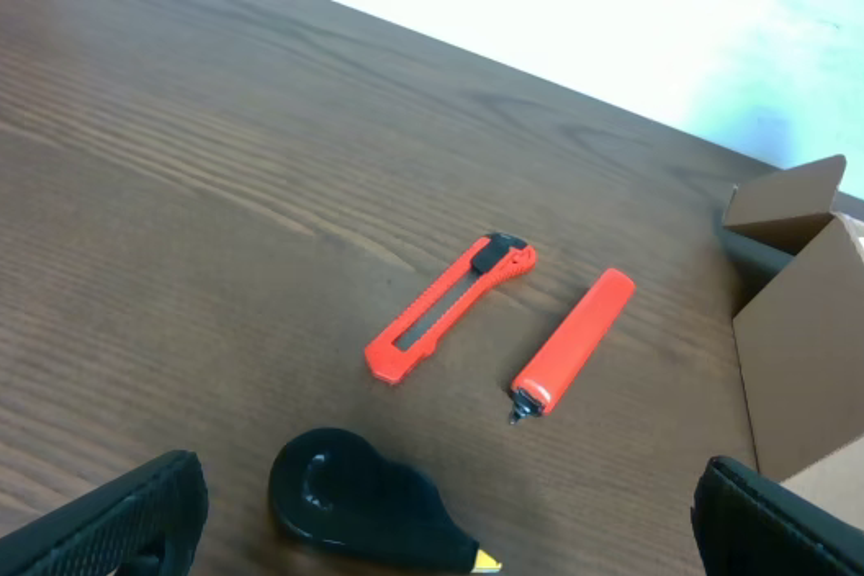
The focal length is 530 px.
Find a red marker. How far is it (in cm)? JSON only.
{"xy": [535, 391], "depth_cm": 25.2}
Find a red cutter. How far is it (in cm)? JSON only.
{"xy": [499, 259], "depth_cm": 32.5}
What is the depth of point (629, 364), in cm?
31.7
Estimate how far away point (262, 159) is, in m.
0.351
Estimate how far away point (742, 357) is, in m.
0.346
